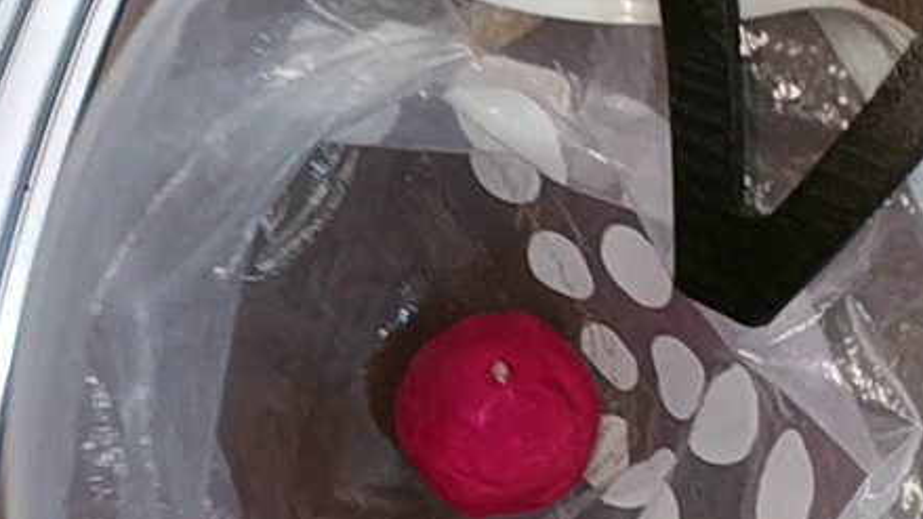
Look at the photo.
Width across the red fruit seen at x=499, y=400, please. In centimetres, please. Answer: 6.8 centimetres
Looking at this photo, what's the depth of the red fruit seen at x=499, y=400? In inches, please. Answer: 9.1 inches
